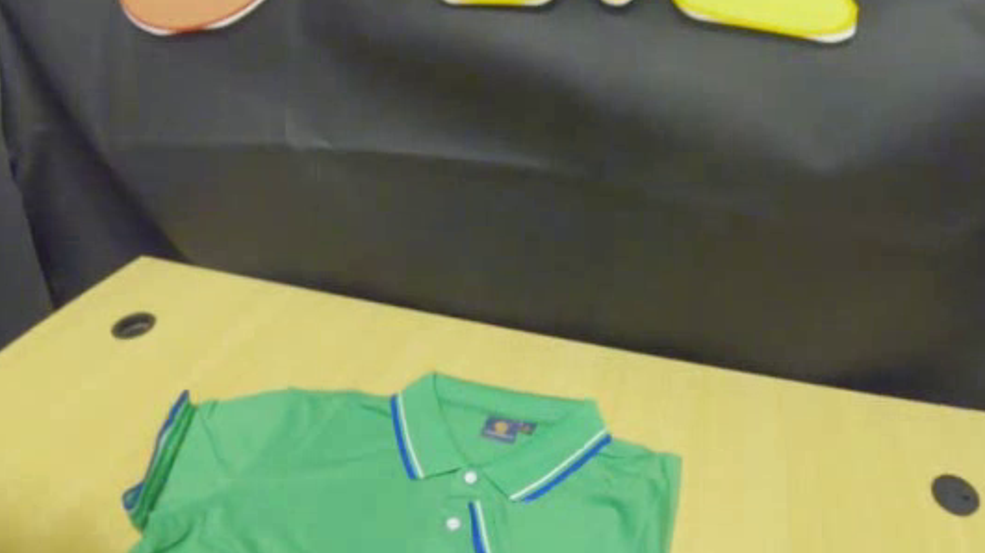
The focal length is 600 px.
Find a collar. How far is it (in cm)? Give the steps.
Position in the image: (548, 457)
Edge pixels: (392, 422), (589, 458)
Apparent size = √((589 − 392)² + (458 − 422)²) = 200 px
Actual size ≈ 16.1 cm
Distance = focal length × actual size / apparent size = 600 × 16.1 / 200 = 48.3 cm
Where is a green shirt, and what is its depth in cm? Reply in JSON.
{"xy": [459, 488], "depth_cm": 42.2}
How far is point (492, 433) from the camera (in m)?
0.480
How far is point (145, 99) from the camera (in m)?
0.583
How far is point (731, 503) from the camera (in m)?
0.416
